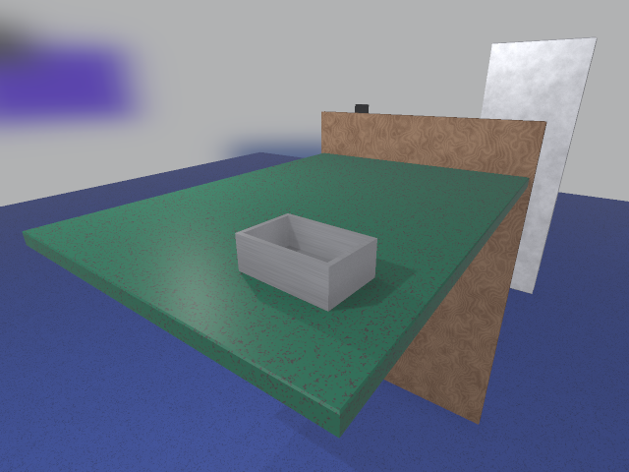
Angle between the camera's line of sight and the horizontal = 23°
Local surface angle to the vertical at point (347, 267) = 0°
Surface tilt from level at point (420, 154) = 90°
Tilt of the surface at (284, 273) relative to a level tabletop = 90°
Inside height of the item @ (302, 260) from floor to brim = 5.0 centimetres
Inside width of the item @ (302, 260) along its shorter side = 8.8 centimetres
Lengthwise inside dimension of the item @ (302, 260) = 14.4 centimetres
